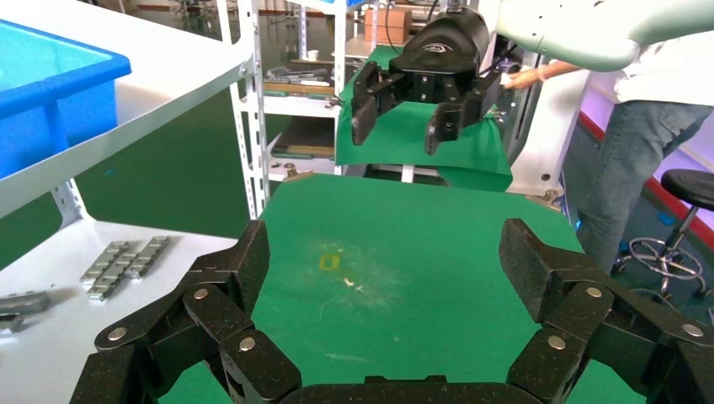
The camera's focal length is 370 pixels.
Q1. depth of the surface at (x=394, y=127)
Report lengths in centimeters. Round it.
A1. 131 cm

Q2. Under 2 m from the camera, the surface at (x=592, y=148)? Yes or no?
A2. no

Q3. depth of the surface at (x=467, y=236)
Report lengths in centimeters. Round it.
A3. 66 cm

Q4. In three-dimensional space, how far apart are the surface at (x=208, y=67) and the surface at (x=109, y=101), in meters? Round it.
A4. 0.24 m

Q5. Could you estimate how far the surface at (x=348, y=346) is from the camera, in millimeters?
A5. 468 mm

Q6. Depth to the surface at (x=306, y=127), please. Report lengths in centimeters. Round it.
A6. 196 cm

